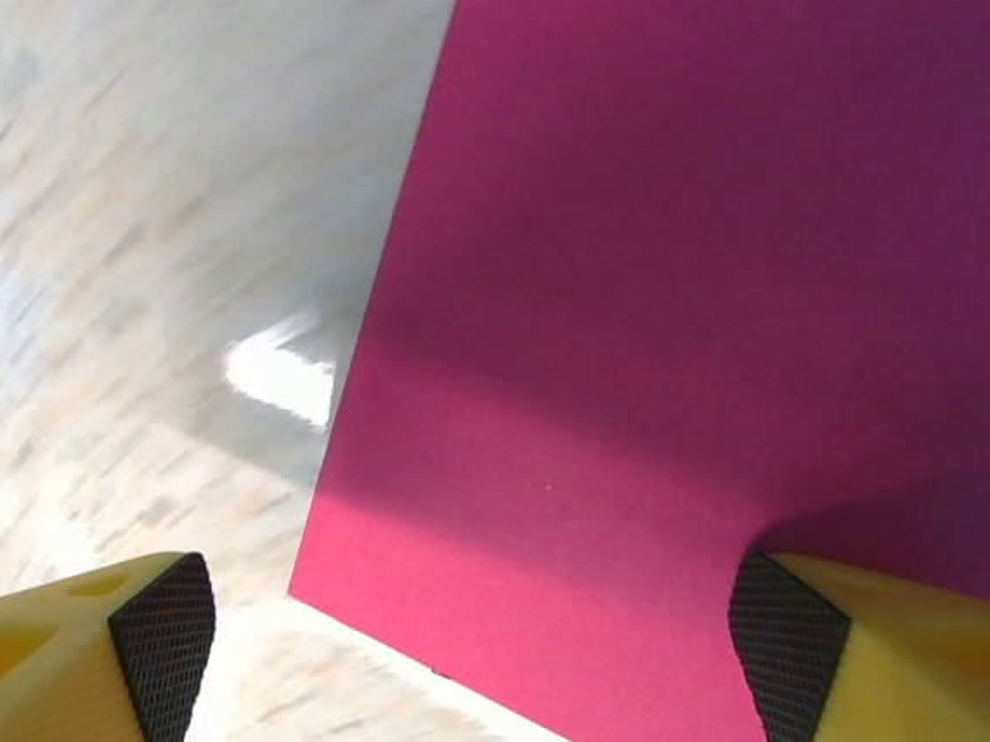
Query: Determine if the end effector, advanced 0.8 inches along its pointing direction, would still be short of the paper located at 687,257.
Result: Nope
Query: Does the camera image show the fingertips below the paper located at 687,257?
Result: Yep
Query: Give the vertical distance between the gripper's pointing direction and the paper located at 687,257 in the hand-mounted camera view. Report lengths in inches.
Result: Up: 1.7 inches
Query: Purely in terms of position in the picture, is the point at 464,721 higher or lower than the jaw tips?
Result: Lower
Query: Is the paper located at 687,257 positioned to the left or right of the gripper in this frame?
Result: Right
